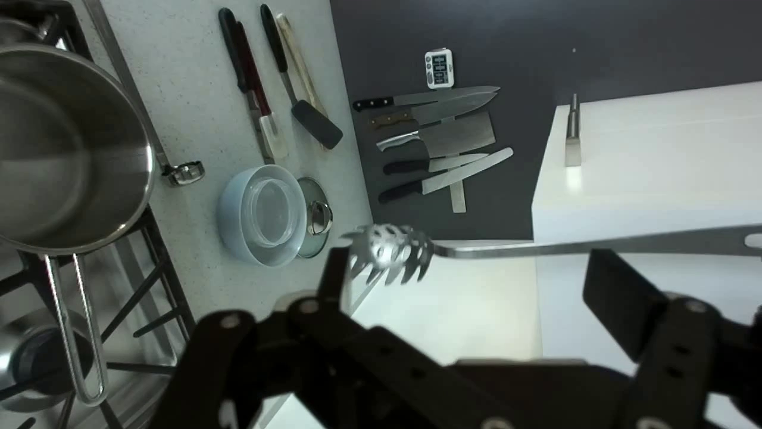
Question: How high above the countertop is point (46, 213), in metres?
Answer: 0.052

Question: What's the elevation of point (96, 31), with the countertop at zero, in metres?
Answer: 0.000

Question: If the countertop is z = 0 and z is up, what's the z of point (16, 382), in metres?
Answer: 0.016

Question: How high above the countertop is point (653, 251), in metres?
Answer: 0.605

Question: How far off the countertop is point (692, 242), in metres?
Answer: 0.634

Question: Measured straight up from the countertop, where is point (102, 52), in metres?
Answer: 0.000

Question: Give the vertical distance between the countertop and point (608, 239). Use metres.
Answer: 0.569

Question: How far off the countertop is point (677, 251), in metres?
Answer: 0.623

